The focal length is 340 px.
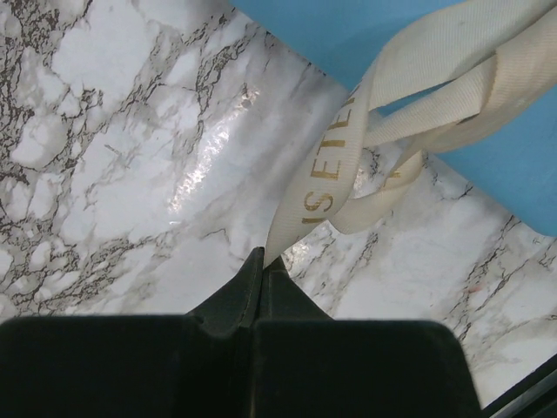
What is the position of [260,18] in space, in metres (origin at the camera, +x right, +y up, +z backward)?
(-0.009, 0.085, -0.148)

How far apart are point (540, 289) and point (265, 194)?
0.647ft

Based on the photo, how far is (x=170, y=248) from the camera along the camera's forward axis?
219 mm

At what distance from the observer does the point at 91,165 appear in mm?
200

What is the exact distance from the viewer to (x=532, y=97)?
0.405 feet

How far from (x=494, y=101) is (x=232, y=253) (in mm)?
161

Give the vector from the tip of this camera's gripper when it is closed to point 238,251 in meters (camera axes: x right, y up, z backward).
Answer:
(-0.021, -0.006, -0.070)

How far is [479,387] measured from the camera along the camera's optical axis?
25.9 cm

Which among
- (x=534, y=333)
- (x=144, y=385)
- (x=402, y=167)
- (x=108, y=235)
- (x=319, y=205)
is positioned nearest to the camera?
(x=144, y=385)

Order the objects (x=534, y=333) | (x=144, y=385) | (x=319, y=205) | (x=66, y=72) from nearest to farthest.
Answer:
1. (x=144, y=385)
2. (x=319, y=205)
3. (x=66, y=72)
4. (x=534, y=333)

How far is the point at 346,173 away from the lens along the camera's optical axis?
0.353 ft

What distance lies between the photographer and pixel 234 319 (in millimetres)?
75

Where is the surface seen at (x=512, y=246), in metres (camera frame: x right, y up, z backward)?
(0.149, -0.022, -0.217)

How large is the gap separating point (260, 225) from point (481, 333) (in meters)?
0.178

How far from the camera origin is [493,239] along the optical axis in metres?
0.215

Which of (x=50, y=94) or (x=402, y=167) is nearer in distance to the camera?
(x=402, y=167)

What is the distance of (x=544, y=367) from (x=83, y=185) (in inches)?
13.63

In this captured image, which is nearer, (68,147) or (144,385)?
(144,385)

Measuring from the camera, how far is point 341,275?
22.5 centimetres

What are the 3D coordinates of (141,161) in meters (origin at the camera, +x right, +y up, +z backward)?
(-0.082, 0.030, -0.199)

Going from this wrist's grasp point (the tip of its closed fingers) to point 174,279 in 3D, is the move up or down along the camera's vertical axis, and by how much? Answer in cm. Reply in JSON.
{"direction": "down", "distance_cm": 2.5}

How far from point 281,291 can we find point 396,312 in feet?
0.552

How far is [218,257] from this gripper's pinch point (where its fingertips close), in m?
0.080

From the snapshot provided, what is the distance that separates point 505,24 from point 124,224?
213mm

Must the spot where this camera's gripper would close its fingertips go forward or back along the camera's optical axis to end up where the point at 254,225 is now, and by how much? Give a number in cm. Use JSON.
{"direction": "forward", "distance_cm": 6.4}

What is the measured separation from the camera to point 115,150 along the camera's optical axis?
197 mm
